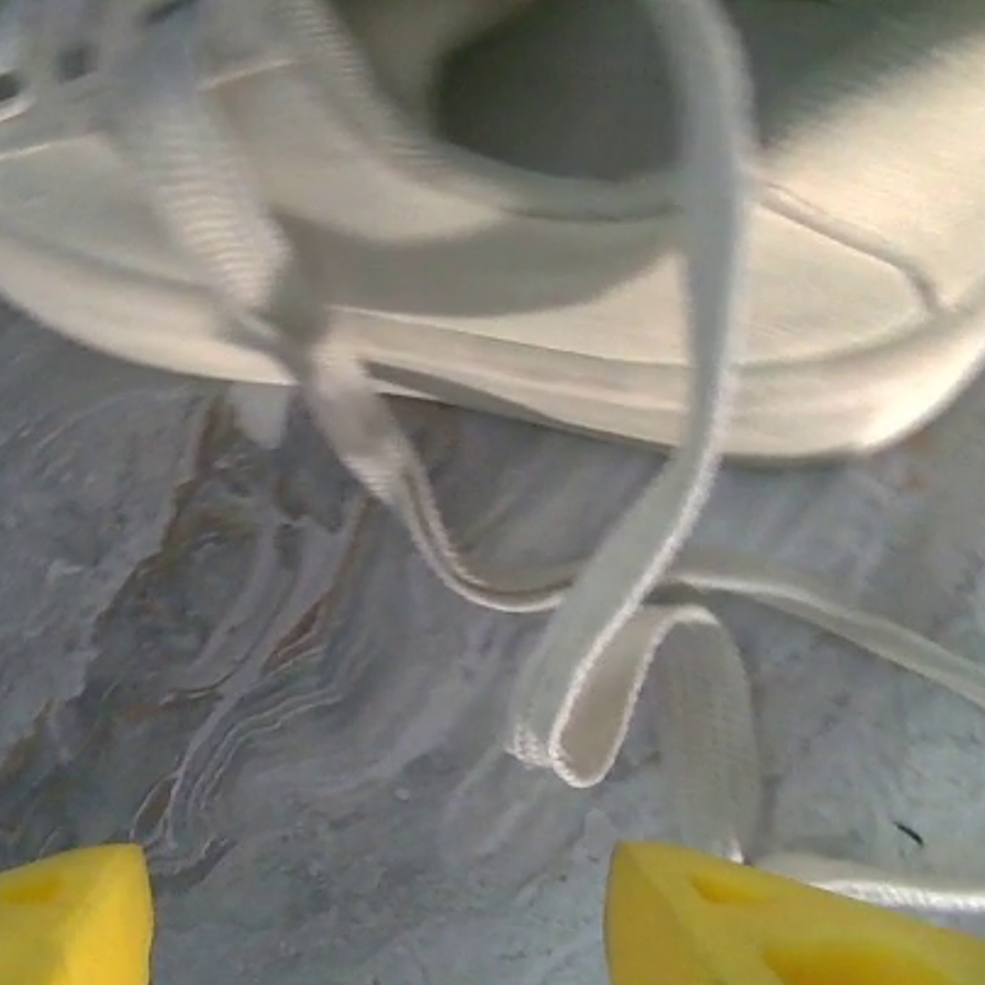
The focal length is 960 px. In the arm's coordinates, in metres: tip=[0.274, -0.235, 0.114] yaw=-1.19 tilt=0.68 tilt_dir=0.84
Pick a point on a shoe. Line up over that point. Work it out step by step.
Shoe: at (347, 176)
Going straight down, the gripper lands at: (550, 795)
Gap right in the image ≈ -0.010 m
Gap up in the image ≈ 0.087 m
Image right, in the arm's axes = (cos(yaw), sin(yaw)) = (cos(-1.19), sin(-1.19)) = (0.372, -0.928)
Image up, in the arm's axes = (-sin(yaw), cos(yaw)) = (0.928, 0.372)
Move = gap right · image right + gap up · image up = -0.010 · (0.372, -0.928) + 0.087 · (0.928, 0.372) = (0.077, 0.042) m
Target = tip + move = (0.274, -0.235) + (0.077, 0.042) = (0.351, -0.193) m
Length of the move = √(0.077² + 0.042²) = 0.088 m
Lined up before the move (within 0.02 m)? 0.088 ≥ 0.02, so no
